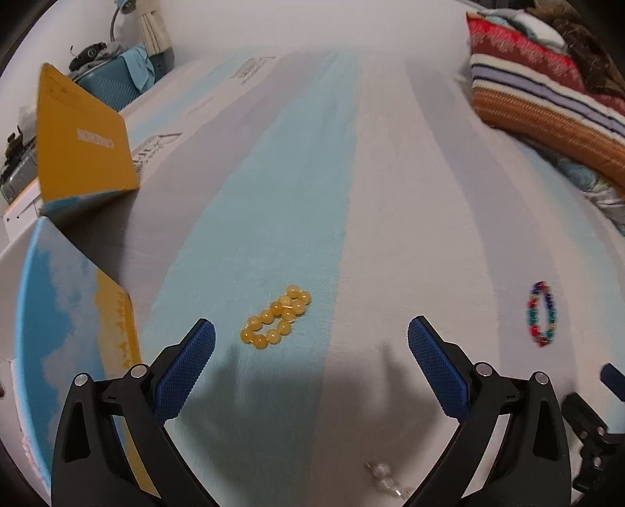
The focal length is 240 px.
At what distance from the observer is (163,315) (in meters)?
0.168

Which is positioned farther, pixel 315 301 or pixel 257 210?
pixel 257 210

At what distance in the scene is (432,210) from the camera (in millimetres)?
238

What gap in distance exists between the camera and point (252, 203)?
242 mm

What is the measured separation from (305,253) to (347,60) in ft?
2.714

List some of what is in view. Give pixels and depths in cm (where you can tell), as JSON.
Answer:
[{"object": "yellow-bead bracelet", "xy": [278, 316]}, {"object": "folded blankets", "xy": [547, 90]}, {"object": "bed", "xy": [390, 194], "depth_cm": 25.3}]

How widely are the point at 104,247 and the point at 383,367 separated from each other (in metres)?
0.313

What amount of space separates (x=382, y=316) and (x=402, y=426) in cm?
8.5

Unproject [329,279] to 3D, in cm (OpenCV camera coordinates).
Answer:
(1.5, 1.8, 18.8)

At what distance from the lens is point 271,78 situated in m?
0.552

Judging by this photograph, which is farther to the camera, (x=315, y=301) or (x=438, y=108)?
(x=438, y=108)

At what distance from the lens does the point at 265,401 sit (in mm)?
135

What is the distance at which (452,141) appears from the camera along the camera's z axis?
0.359 m

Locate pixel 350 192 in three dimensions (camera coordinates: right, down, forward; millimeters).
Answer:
(43, -70, 253)

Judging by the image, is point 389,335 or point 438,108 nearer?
point 389,335

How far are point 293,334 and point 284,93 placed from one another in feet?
1.766

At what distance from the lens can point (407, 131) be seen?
0.364 metres

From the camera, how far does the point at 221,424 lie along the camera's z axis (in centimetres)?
12.4
